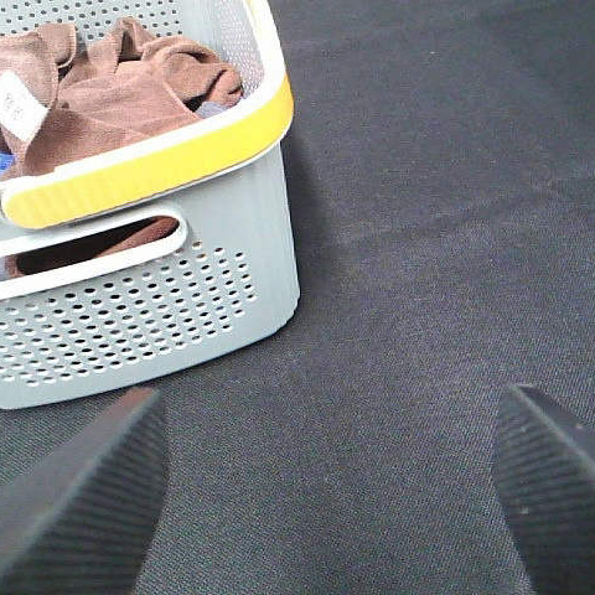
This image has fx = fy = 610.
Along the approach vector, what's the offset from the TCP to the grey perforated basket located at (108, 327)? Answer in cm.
22.3
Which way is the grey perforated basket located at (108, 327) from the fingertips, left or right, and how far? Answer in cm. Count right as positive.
-12.5
